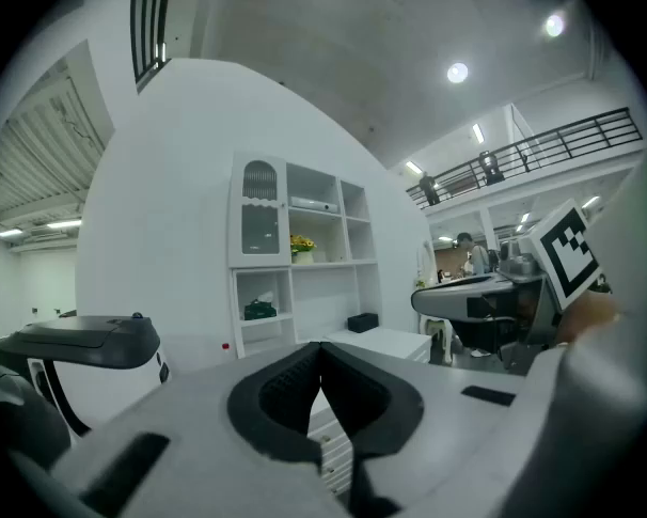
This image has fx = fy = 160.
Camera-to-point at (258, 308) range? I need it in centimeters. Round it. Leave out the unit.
72
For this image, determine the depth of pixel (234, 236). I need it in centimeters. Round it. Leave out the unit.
67
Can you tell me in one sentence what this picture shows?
A wide-angle view past a gripper's dark jaws shows a white shelving unit against a white wall in a large indoor space, with a railed upper level and a person in the background.
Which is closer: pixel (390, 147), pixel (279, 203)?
pixel (279, 203)
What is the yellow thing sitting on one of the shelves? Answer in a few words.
A bunch of flowers
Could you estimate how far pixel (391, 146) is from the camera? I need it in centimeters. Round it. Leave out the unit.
371
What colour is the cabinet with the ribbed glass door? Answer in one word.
White
